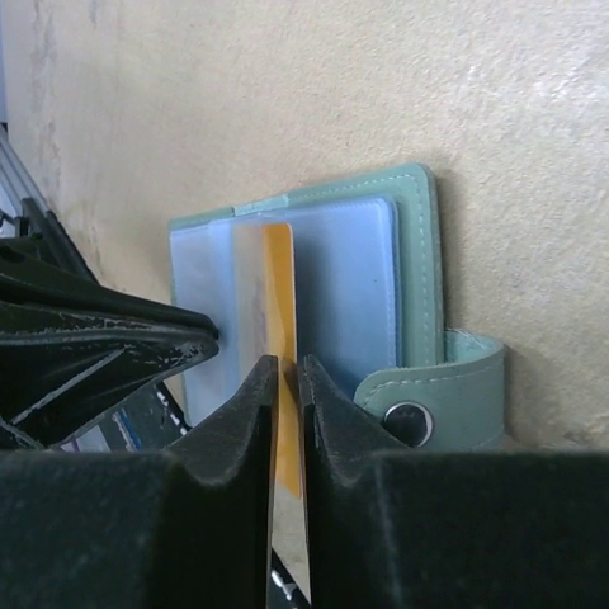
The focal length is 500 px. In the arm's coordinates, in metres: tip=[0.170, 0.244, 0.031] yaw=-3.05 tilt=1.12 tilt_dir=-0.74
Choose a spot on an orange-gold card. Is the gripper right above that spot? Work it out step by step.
Orange-gold card: pixel (261, 246)
Spot straight below the gripper: (294, 362)
Offset right in the image ≈ -0.023 m
Offset up in the image ≈ 0.034 m
Image right, in the arm's axes = (cos(yaw), sin(yaw)) = (cos(-3.05), sin(-3.05)) = (-0.996, -0.091)
Image up, in the arm's axes = (-sin(yaw), cos(yaw)) = (0.091, -0.996)
Move = offset right * image right + offset up * image up = -0.023 * (-0.996, -0.091) + 0.034 * (0.091, -0.996) = (0.026, -0.032) m
Goal = tip + move = (0.170, 0.244) + (0.026, -0.032) = (0.196, 0.212) m
Distance to move = sqrt(0.026^2 + (-0.032)^2) = 0.041 m
Lined up (within 0.02 m)? 0.041 >= 0.02, so no
